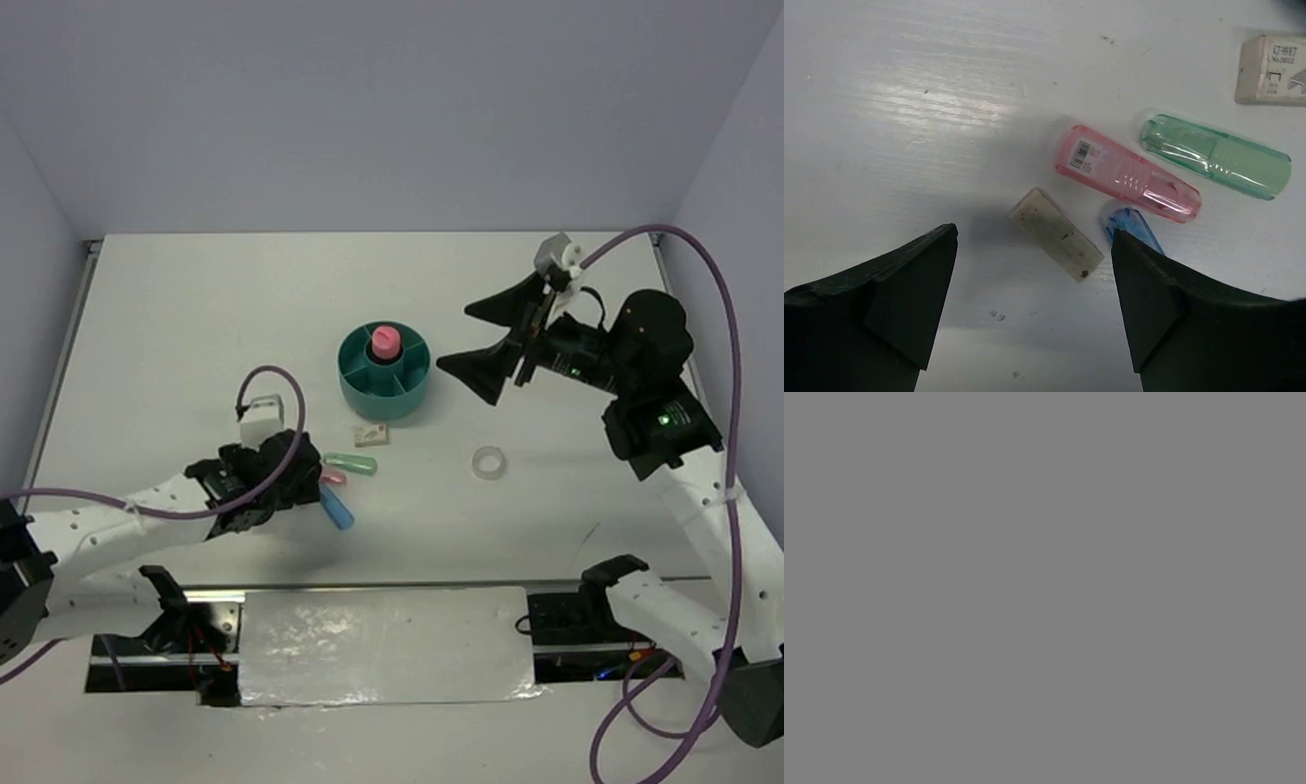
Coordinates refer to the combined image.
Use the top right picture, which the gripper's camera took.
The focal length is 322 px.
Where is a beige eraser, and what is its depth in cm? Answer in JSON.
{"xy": [1055, 234], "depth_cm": 16.5}
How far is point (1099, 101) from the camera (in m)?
0.166
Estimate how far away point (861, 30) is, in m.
0.149
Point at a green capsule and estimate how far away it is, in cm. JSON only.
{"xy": [1215, 156], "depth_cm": 16.6}
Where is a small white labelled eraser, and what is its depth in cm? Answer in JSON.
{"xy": [1281, 68], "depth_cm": 15.7}
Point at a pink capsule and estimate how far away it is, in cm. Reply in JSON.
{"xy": [1126, 173], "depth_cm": 16.2}
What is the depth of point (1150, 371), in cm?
9.2
